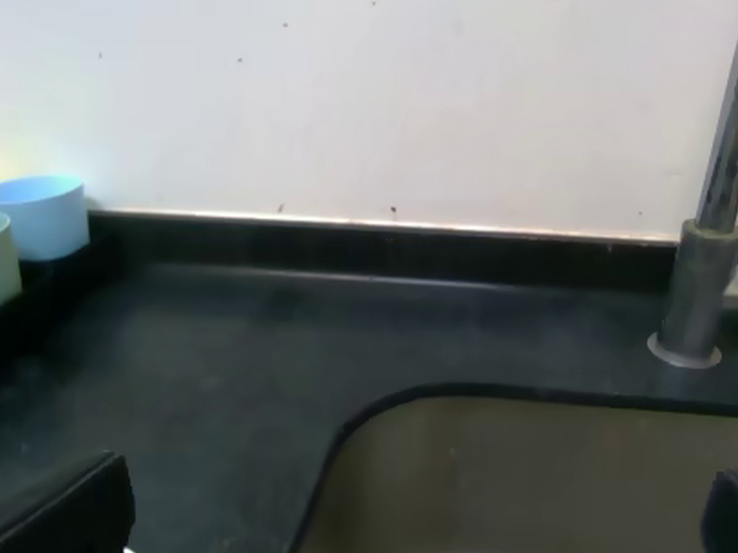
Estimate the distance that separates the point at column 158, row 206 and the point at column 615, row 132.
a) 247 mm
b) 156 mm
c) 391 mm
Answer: c) 391 mm
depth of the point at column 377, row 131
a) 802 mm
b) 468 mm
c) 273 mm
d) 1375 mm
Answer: b) 468 mm
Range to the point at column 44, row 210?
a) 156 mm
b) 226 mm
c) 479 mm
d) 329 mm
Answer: c) 479 mm
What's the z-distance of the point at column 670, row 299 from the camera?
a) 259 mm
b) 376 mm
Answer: b) 376 mm
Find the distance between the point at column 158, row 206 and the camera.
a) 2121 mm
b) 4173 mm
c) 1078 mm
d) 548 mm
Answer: d) 548 mm
